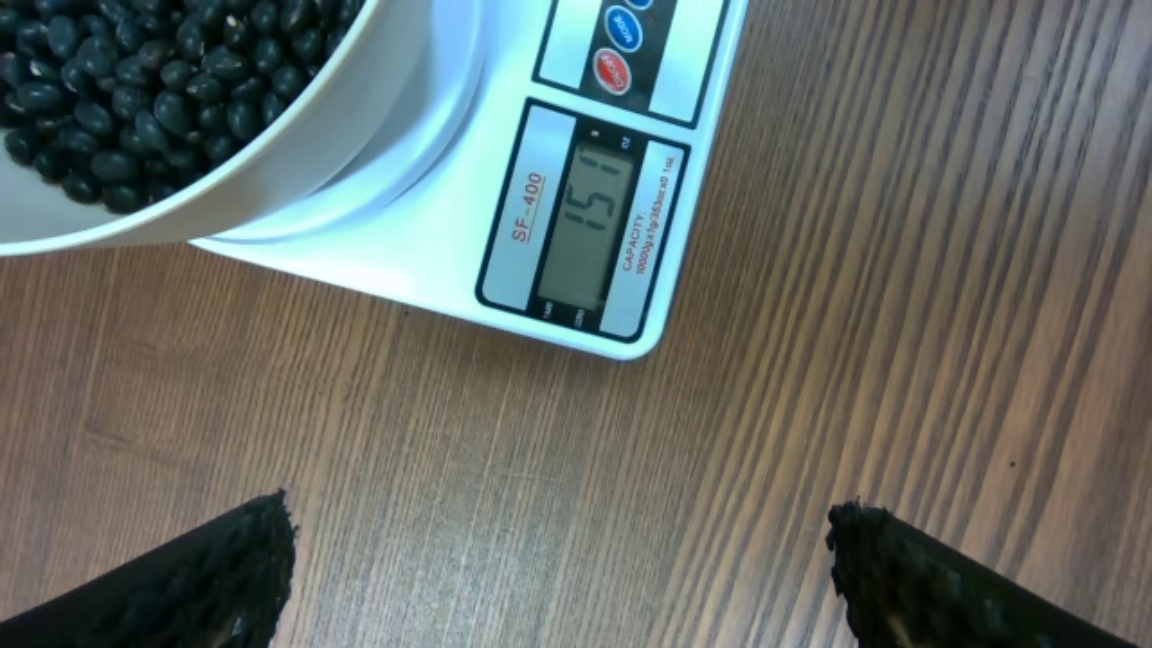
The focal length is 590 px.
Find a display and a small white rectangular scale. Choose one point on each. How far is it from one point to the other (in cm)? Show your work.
Display: pixel (594, 206), depth ≈ 18.8 cm
Small white rectangular scale: pixel (530, 242), depth ≈ 18.7 cm
Difference across the image ≈ 2.4 cm
Depth difference = 18.8 - 18.7 = 0.1 cm
Total distance = √(difference across the image² + depth difference²) = √(2.4² + 0.1²) = 2.4 cm
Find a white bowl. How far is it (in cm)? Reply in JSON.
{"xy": [301, 152], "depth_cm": 11.5}
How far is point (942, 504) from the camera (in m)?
0.204
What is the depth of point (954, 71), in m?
0.203
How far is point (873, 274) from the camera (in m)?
0.204
